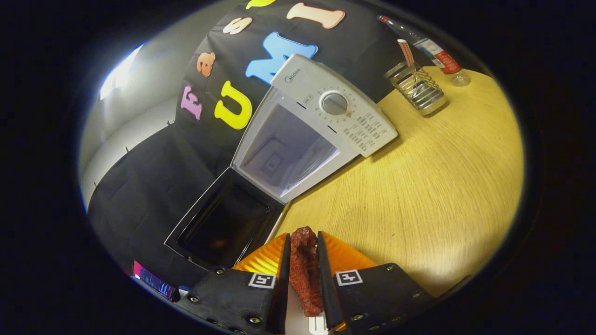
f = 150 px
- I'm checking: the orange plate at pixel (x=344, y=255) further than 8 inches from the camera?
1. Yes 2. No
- 2. No
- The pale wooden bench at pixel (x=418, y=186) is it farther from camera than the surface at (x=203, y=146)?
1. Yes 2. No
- 2. No
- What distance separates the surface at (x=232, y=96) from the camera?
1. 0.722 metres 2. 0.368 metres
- 1. 0.722 metres
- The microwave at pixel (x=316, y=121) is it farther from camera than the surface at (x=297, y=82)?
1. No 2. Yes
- 2. Yes
